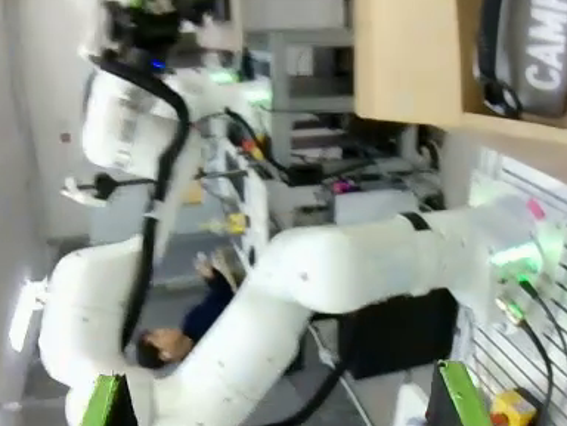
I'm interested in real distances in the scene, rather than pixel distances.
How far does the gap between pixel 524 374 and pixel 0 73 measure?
4.738 metres

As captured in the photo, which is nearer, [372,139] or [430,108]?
[430,108]

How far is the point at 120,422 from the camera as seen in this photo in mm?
123

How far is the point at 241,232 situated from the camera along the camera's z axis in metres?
2.553

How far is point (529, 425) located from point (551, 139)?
549 mm

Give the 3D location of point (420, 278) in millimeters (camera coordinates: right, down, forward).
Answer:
(186, 87, 713)

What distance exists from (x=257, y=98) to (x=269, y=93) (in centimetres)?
7.4

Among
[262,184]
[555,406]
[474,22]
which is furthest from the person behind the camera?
[262,184]

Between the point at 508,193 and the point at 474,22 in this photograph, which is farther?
the point at 508,193

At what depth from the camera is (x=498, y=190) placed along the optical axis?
32.91 inches

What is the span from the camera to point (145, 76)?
0.671 m

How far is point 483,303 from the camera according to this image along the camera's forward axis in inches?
30.22

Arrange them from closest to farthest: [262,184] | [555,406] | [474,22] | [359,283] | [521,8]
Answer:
1. [521,8]
2. [474,22]
3. [359,283]
4. [555,406]
5. [262,184]

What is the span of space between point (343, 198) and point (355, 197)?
0.223ft

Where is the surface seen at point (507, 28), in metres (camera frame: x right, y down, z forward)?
(0.211, -0.173, 0.458)

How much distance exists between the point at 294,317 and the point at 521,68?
40.4cm

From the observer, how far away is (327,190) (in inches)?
93.11

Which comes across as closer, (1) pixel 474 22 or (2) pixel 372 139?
(1) pixel 474 22

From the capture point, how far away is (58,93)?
5077mm

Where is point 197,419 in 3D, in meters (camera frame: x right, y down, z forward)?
(-0.112, 0.270, 0.666)

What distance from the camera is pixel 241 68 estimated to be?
243.8 centimetres

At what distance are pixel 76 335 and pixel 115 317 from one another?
0.205 feet

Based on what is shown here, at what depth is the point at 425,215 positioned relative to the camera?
753 mm
